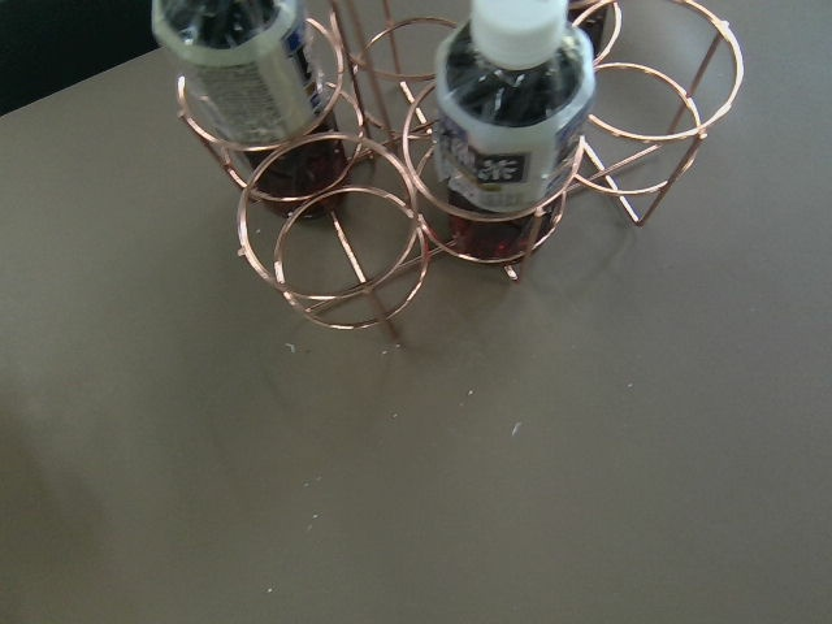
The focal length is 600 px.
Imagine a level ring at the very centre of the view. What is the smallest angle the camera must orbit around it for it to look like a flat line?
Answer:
74°
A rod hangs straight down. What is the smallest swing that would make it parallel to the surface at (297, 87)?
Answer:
1°
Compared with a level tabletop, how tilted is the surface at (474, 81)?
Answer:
43°
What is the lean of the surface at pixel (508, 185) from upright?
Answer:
2°
